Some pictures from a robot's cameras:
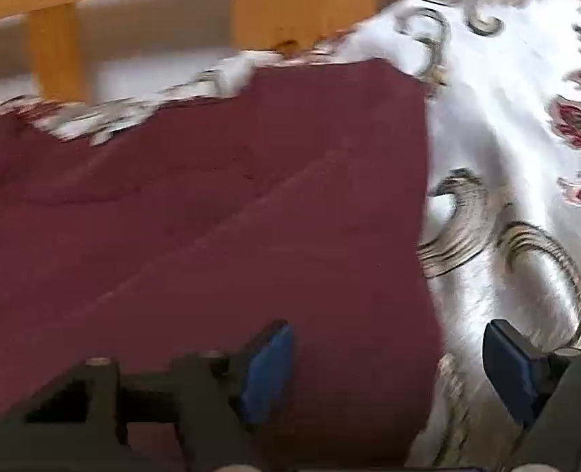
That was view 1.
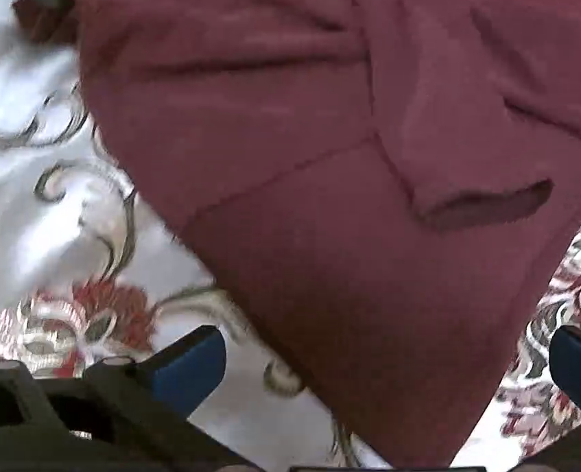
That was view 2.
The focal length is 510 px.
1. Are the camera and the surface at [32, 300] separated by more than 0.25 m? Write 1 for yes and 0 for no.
0
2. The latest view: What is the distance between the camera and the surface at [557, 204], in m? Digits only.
0.281
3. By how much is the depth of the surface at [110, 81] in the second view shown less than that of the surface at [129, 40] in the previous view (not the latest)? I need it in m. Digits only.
0.154
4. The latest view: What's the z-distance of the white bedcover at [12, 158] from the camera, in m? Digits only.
0.223
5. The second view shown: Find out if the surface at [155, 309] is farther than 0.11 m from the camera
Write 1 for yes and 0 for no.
1
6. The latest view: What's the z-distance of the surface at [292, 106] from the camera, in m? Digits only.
0.277
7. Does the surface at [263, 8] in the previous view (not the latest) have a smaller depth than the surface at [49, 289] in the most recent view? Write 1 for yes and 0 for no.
0
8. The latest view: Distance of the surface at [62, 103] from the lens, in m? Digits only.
0.245
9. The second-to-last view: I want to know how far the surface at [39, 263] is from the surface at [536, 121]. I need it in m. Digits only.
0.260
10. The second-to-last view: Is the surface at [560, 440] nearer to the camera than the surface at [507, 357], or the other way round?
surface at [560, 440]
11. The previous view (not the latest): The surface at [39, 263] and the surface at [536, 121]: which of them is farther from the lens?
surface at [39, 263]
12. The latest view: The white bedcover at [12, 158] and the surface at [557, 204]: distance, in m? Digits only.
0.307
